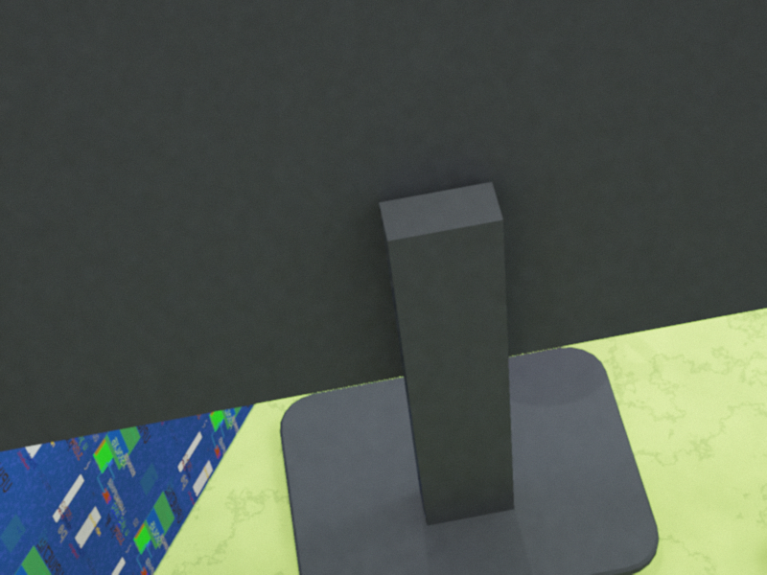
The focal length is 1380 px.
What's the camera's distance to the spot at pixel (86,245)?
Options: 25.7 inches | 98.3 inches | 50.3 inches
25.7 inches
Measured from the camera, is the spot at pixel (758,165) farther than the spot at pixel (645,395)?
Options: Yes | No
No
Which sits in front relative to the camera, the spot at pixel (425,562) or the spot at pixel (391,86)?
Options: the spot at pixel (391,86) | the spot at pixel (425,562)
the spot at pixel (391,86)
i need the depth for the spot at pixel (467,401)
Options: 29.8 inches | 20.2 inches
29.8 inches
